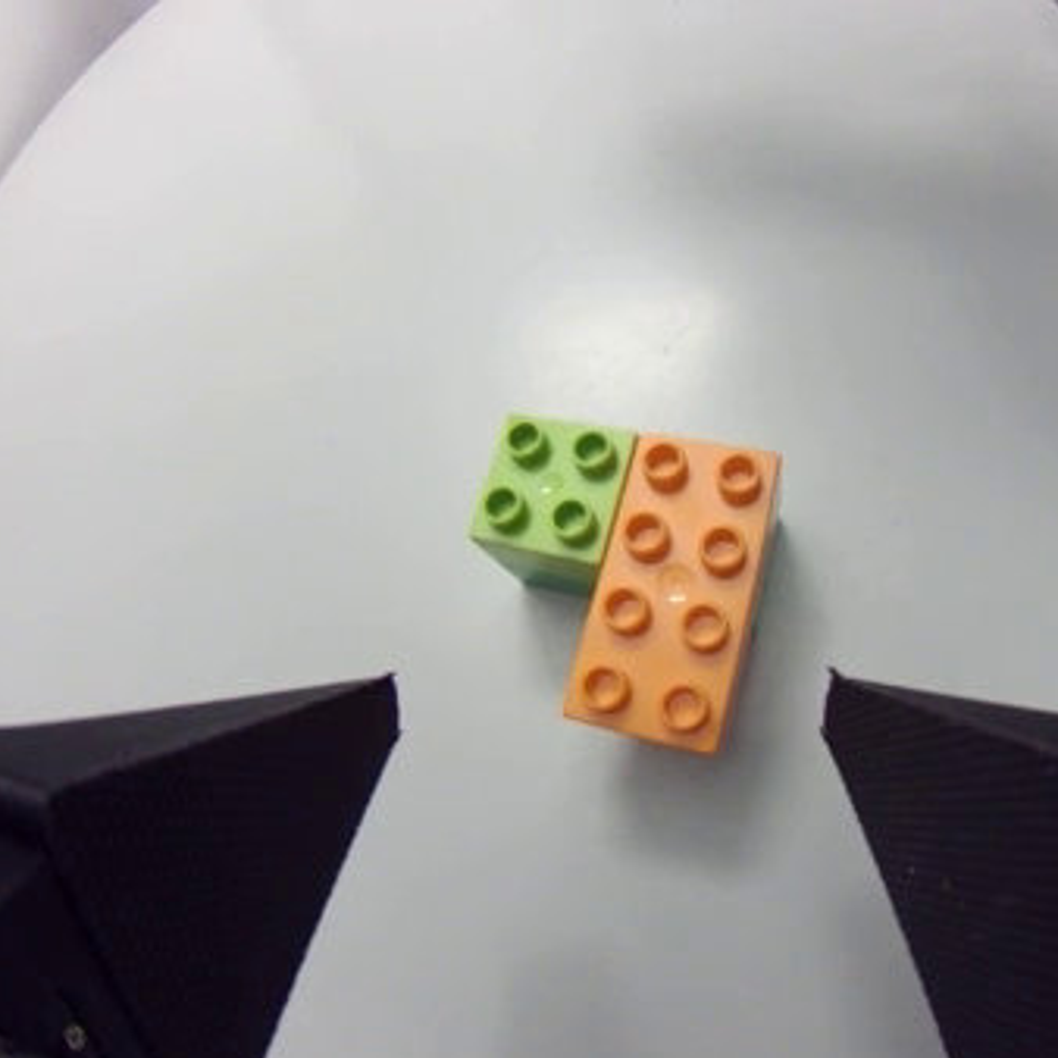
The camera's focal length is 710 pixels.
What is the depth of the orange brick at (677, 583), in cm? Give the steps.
Physical size ≈ 6.1 cm
Opposite edges: (639, 737), (712, 446)
Size in pixels = √((712 − 639)² + (737 − 446)²) = 300 px
Depth = focal length × physical size ÷ size in pixels = 710 × 6.1 ÷ 300 = 14.4 cm
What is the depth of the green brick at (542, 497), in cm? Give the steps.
Physical size ≈ 2.8 cm
Opposite edges: (488, 483), (612, 516)
Size in pixels = √((612 − 488)² + (516 − 483)²) = 128 px
Depth = focal length × physical size ÷ size in pixels = 710 × 2.8 ÷ 128 = 15.5 cm
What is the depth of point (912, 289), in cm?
19.6
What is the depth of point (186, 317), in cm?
26.8
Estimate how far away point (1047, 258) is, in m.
0.19
